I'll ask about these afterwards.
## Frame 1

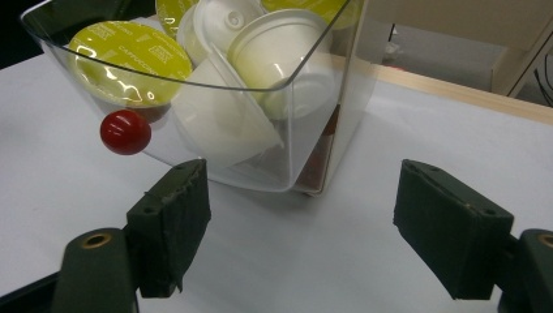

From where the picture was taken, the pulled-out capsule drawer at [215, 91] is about 10.0 centimetres away.
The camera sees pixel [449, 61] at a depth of 188.1 centimetres.
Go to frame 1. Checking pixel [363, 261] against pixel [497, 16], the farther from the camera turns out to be pixel [497, 16].
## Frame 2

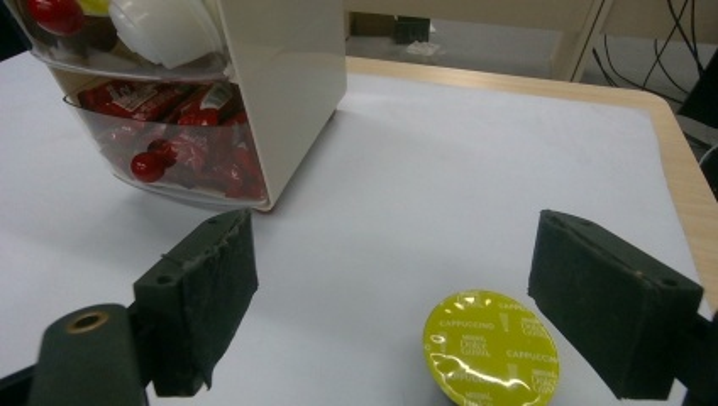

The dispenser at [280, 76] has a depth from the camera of 20.9 centimetres.
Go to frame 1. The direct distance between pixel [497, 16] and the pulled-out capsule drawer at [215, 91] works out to 165.1 centimetres.
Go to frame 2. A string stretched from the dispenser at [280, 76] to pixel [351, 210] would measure 9.8 centimetres.
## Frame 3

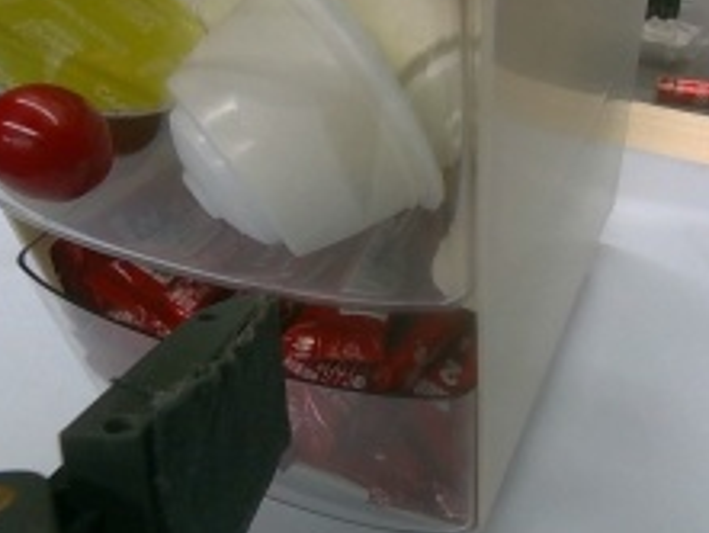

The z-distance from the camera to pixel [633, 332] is 24.7 centimetres.
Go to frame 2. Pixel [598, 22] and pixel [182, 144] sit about 163.4 centimetres from each other.
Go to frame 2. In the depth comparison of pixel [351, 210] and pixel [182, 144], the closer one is pixel [182, 144].
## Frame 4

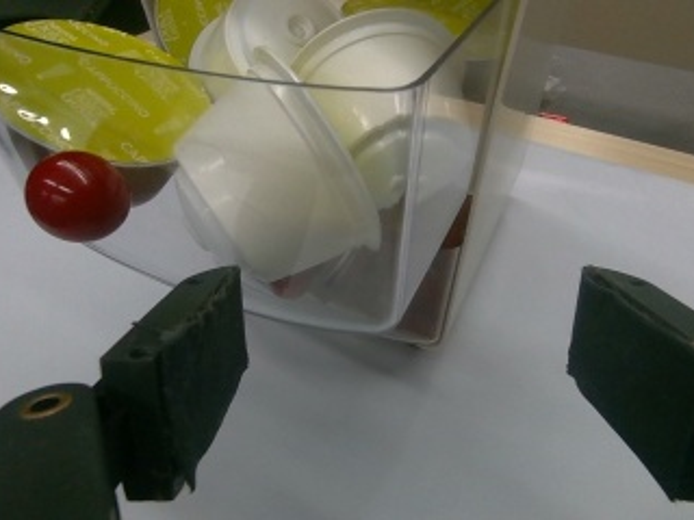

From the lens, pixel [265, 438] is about 19.8 centimetres away.
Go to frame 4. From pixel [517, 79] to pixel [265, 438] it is 16.6 centimetres.
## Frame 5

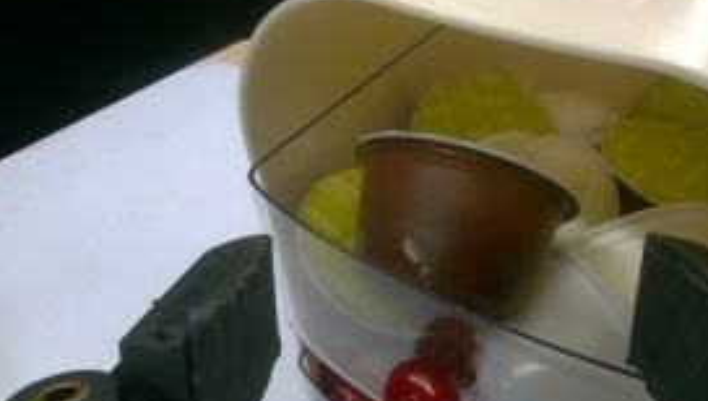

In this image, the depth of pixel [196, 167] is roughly 42.0 centimetres.
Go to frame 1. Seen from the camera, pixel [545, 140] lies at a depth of 29.7 centimetres.
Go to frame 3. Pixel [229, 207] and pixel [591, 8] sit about 8.6 centimetres from each other.
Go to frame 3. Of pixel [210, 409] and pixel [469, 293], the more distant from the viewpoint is pixel [469, 293].
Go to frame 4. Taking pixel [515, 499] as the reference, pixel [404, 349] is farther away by 4.9 centimetres.
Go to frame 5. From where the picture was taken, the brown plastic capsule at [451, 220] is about 11.3 centimetres away.
